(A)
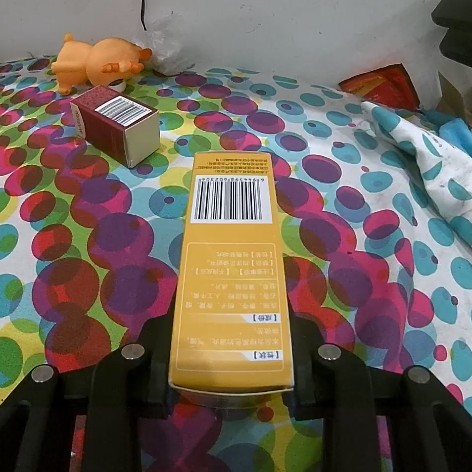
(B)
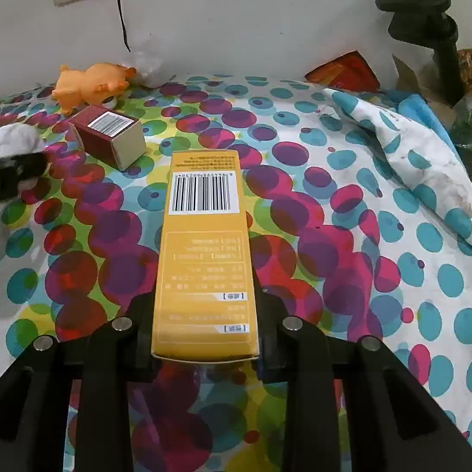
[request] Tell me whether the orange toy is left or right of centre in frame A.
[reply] left
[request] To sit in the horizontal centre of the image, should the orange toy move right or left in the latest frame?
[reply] right
